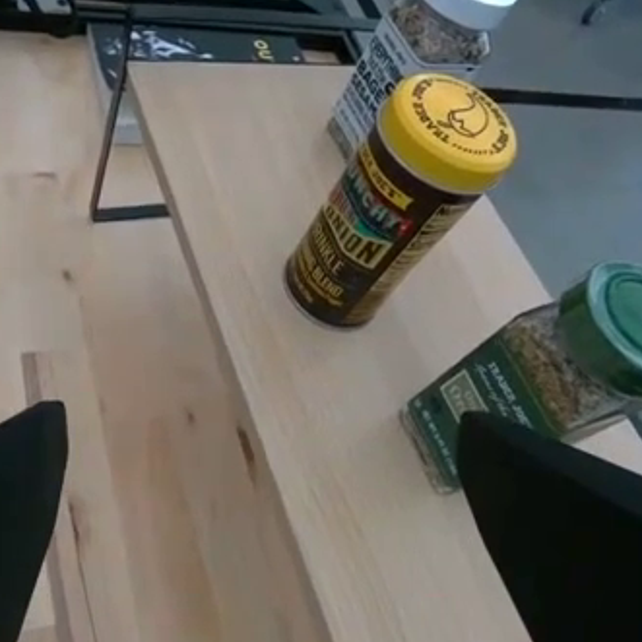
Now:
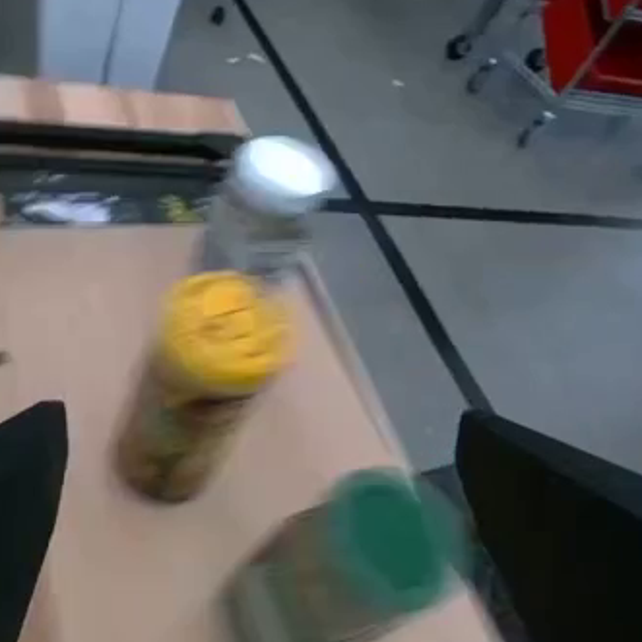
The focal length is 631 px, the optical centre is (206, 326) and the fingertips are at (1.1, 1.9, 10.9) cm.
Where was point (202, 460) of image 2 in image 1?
[387, 280]
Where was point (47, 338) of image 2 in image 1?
[205, 168]
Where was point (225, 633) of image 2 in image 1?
[407, 443]
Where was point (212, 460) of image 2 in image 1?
[394, 282]
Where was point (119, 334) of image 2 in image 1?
[269, 169]
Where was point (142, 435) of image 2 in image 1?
[337, 249]
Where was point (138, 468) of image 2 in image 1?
[322, 287]
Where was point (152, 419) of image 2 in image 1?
[352, 227]
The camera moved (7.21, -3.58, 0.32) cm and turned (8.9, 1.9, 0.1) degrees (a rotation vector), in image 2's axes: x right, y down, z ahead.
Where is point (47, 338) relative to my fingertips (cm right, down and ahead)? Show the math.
Match in image 1: (205, 168)
Lens distortion: small
With the camera's turn undone = (205, 168) rotated by (-8.9, -1.9, -0.1) degrees = (184, 269)
Shift in x = 184 − 47 = 137 px
Pixels from centre = 184 − 206 = -22 px
Depth = (focal length × move right − pixels from centre × move ahead) ÷ shift = (631 × 7.21 − (-22) × 0.32) ÷ 137 = (4549.51 − (-7.04)) ÷ 137 = 4556.55 ÷ 137 = 33.3 cm
Right of the camera = (x − centre x) × depth ÷ focal length = (47 − 206) × 33.3 ÷ 631 = -8.4 cm
Down from the camera = (y − centre y) × depth ÷ focal length = (338 − 326) × 33.3 ÷ 631 = 0.6 cm
Offset = (right, down, depth) − fingertips = (-8.4, 0.6, 33.3) − (1.1, 1.9, 10.9) = (-9.5, -1.3, 22.4) cm
If I closed now, would that point be between the fingertips? no
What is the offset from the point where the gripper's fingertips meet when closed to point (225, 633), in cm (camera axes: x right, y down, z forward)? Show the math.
Match in image 1: (407, 443)
Lens distortion: small
With the camera's turn undone = (407, 443) rotated by (-8.9, -1.9, -0.1) degrees = (392, 546)
Shift in x = 392 − 225 = 167 px
Pixels from centre = 392 − 206 = 186 px
Depth = (focal length × move right − pixels from centre × move ahead) ÷ shift = (631 × 7.21 − 186 × 0.32) ÷ 167 = (4549.51 − 59.52) ÷ 167 = 4489.99 ÷ 167 = 26.9 cm
Right of the camera = (x − centre x) × depth ÷ focal length = (225 − 206) × 26.9 ÷ 631 = 0.8 cm
Down from the camera = (y − centre y) × depth ÷ focal length = (633 − 326) × 26.9 ÷ 631 = 13.1 cm
Offset = (right, down, depth) − fingertips = (0.8, 13.1, 26.9) − (1.1, 1.9, 10.9) = (-0.3, 11.2, 16.0) cm
If I closed now, would that point be between the fingertips? no
